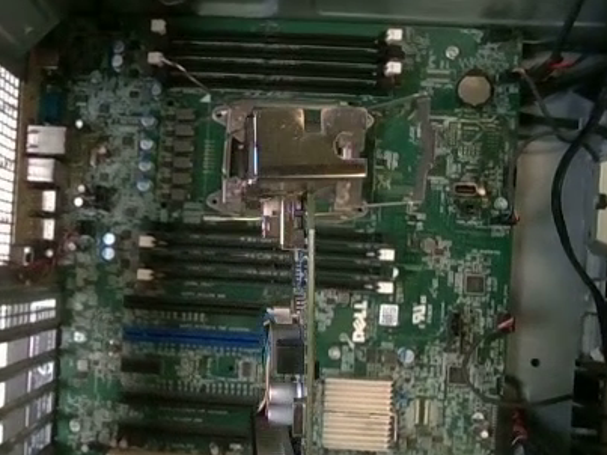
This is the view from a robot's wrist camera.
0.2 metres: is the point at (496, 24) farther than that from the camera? Yes
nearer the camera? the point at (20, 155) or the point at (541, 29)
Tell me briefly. The point at (20, 155), I think.
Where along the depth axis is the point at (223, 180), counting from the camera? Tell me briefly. Looks like 0.37 metres.
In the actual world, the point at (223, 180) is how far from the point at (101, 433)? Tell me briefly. About 0.18 metres apart.
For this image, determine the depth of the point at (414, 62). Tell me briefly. The camera is 0.39 metres from the point at (414, 62).
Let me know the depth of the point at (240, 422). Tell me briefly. Depth: 0.37 metres.
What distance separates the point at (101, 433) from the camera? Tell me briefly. About 0.36 metres from the camera.
